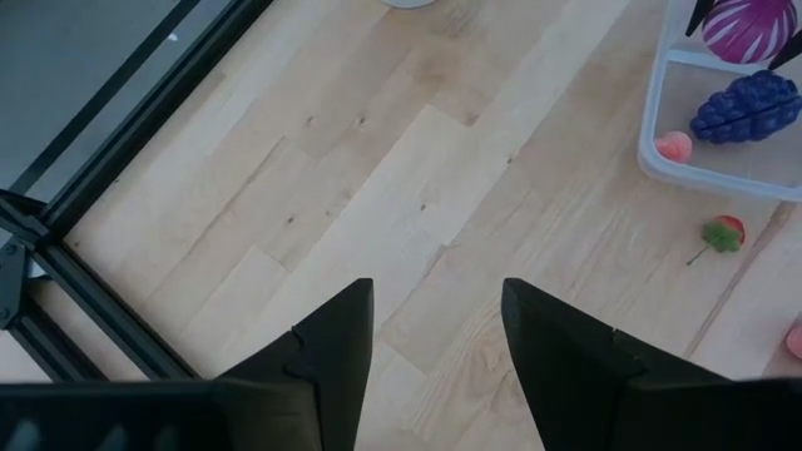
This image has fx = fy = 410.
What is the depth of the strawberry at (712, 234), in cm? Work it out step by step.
Real size ≈ 2.3 cm
Edge pixels: (708, 221), (717, 250)
Size in pixels = sqrt((717 - 708)^2 + (250 - 221)^2) = 30 px
Depth = focal length * real size / size in pixels = 410 * 2.3 / 30 = 31.4 cm
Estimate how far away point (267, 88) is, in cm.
39.4
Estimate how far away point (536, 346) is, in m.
0.08
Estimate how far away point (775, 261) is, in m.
0.30
